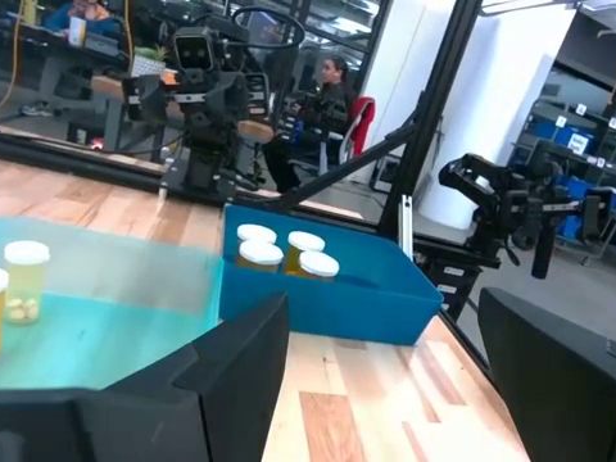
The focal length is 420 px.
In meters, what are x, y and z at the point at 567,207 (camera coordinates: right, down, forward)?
(0.470, -0.043, 0.711)

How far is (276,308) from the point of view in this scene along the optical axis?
9.3cm

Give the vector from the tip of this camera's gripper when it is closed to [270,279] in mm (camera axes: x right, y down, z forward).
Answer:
(-56, 27, 308)

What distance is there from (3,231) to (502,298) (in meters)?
0.405

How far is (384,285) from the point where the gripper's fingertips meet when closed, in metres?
0.513

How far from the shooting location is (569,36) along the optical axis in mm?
3444

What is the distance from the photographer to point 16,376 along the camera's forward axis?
302 millimetres

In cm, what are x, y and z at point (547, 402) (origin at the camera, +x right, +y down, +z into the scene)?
(4.3, 3.1, 7.1)

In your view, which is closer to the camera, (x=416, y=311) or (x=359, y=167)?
(x=416, y=311)

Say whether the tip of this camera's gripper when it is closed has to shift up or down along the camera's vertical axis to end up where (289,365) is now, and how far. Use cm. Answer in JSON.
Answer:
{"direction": "down", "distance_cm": 10.5}

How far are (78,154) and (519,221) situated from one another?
0.832 m

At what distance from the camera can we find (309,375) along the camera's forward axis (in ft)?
1.259

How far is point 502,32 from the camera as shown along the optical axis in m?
3.244

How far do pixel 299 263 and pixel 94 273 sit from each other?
0.653 feet

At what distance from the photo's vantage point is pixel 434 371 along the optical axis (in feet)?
1.448

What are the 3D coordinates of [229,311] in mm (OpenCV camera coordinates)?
(-79, 81, 426)

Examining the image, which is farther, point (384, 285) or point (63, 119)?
point (63, 119)

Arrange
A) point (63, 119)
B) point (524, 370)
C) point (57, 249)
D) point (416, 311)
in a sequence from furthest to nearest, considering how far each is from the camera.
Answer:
1. point (63, 119)
2. point (416, 311)
3. point (57, 249)
4. point (524, 370)

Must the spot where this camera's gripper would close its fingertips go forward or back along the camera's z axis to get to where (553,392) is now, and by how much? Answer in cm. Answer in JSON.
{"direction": "back", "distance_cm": 3.9}

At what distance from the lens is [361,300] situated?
0.445m

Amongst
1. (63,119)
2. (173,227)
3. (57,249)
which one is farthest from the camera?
(63,119)

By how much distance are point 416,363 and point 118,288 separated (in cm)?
31.4

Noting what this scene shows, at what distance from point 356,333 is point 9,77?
12.451 ft

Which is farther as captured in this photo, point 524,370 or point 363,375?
point 363,375

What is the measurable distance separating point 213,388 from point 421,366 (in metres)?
0.426

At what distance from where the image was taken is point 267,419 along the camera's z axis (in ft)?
0.289

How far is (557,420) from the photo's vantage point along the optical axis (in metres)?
0.068
